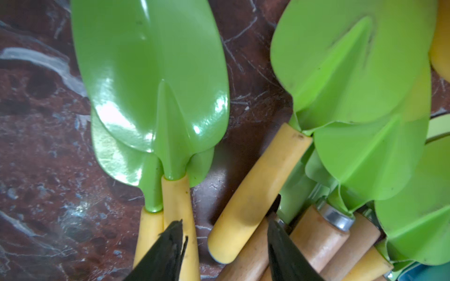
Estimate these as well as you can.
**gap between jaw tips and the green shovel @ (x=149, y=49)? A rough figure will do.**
10 centimetres

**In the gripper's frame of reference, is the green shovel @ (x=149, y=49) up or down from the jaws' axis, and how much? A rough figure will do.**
up 9 centimetres

